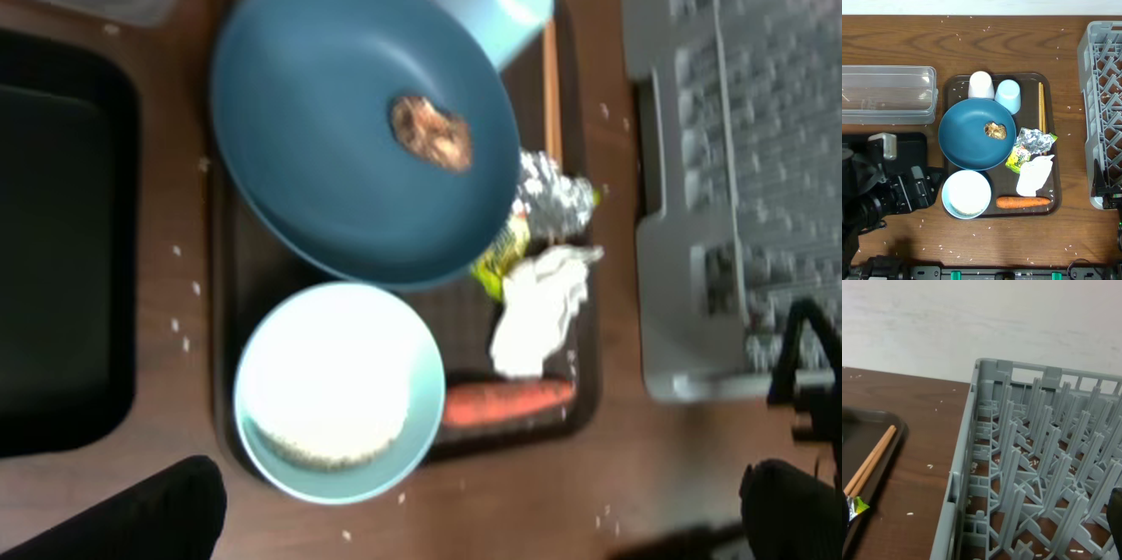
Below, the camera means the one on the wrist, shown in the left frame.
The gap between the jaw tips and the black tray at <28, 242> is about 11.2 in.
